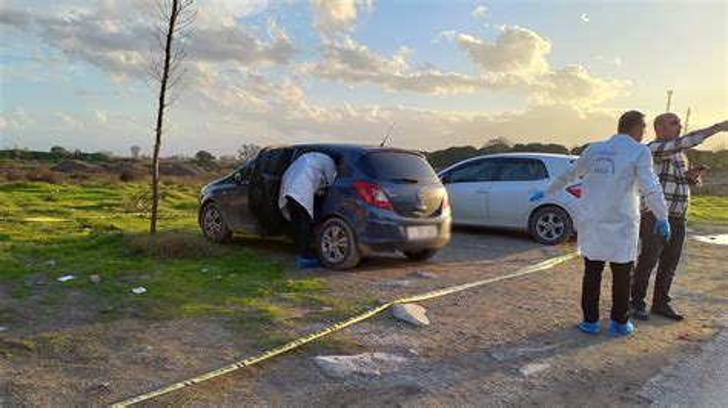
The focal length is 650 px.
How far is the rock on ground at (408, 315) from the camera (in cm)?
588.7
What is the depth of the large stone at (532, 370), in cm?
473.8
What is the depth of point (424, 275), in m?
8.070
